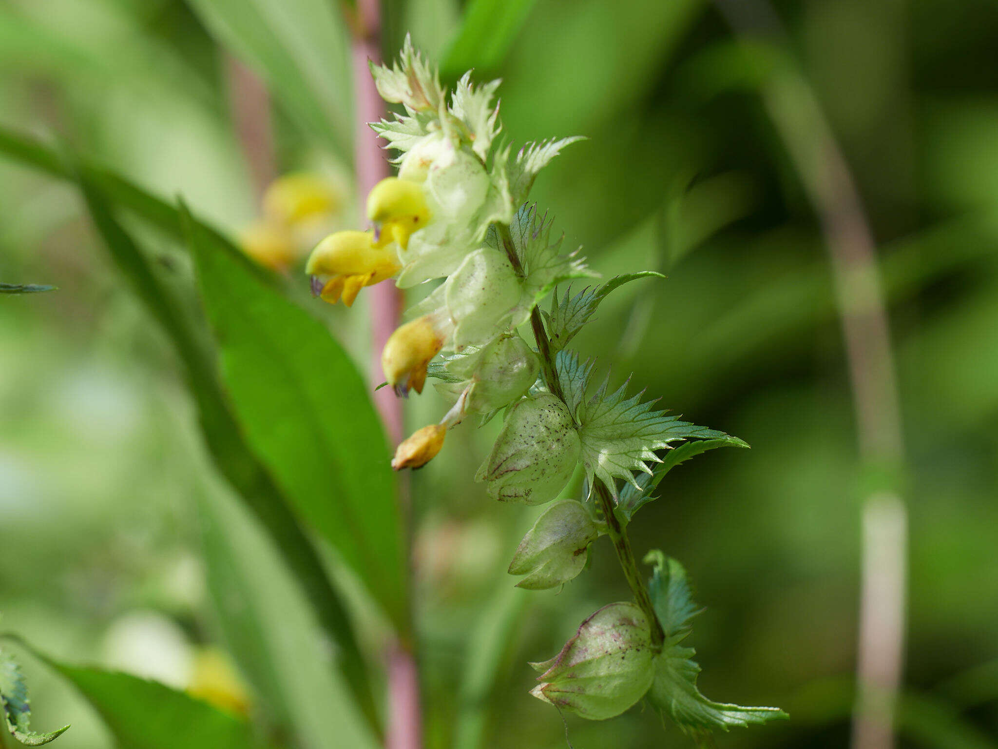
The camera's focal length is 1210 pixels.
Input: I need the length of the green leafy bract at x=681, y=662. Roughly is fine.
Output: 2cm
